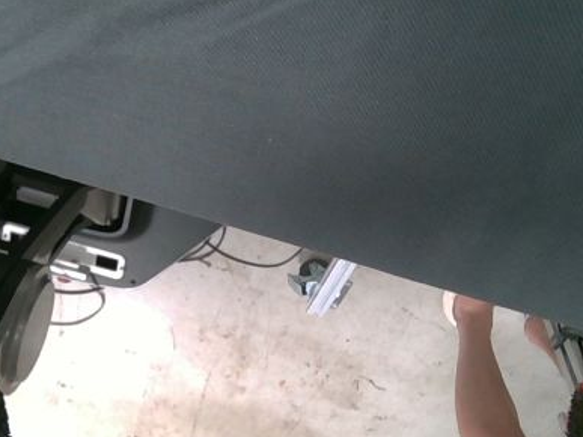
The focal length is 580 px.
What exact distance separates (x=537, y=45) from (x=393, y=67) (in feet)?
0.130

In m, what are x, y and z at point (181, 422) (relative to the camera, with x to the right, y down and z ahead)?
(-0.343, 0.637, 1.744)

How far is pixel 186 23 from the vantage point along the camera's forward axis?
0.175 m

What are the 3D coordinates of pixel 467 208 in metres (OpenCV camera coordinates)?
(0.061, -0.003, 0.209)

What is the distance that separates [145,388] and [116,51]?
1.623m

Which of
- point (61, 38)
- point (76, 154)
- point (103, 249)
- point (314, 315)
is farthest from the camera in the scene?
point (314, 315)

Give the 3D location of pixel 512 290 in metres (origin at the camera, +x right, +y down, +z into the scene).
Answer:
(0.084, 0.028, 0.229)

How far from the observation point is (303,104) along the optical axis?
189 mm

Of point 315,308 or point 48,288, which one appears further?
point 315,308

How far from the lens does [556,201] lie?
0.676ft

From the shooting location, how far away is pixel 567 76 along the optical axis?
0.592 ft

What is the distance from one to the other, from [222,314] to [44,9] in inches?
52.39

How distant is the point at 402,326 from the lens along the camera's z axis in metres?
1.462

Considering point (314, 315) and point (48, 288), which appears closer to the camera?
point (48, 288)

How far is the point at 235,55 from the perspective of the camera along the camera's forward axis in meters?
0.180

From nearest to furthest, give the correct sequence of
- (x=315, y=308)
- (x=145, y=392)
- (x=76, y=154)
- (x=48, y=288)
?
(x=76, y=154) < (x=48, y=288) < (x=315, y=308) < (x=145, y=392)

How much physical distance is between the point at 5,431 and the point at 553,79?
0.563 ft

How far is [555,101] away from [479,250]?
0.194ft

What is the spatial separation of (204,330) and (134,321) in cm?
18.6

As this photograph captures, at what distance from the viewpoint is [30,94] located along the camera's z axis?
0.188 meters

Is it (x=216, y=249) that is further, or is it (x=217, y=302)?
(x=217, y=302)

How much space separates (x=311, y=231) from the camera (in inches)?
8.57

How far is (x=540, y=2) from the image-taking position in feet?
0.552
